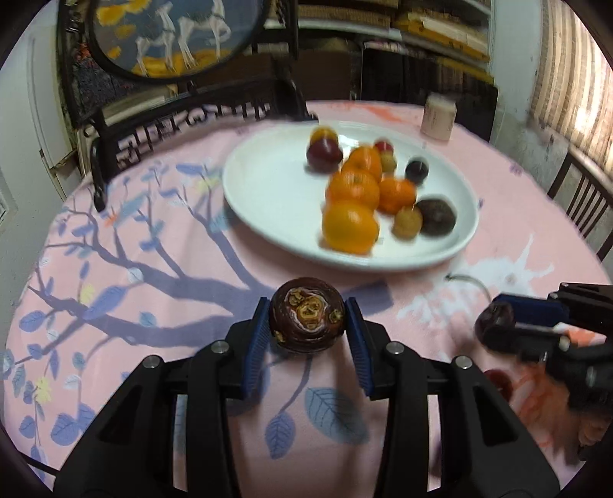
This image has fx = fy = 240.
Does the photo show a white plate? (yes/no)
yes
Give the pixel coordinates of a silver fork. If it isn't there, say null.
null
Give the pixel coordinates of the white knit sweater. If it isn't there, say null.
null
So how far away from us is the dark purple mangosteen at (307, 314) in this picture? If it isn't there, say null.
10.6 centimeters
